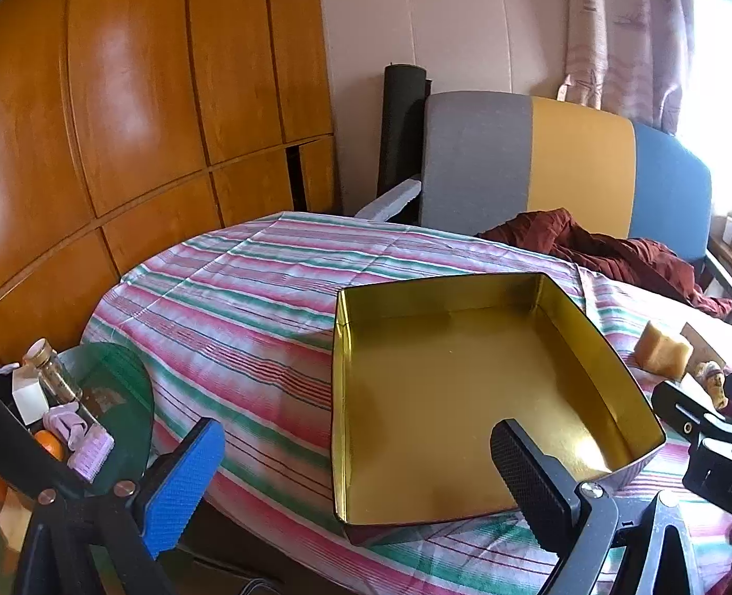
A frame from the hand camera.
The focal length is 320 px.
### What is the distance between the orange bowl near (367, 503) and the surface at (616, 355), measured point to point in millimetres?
can't see any orange bowl

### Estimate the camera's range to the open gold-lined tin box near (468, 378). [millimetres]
312 millimeters

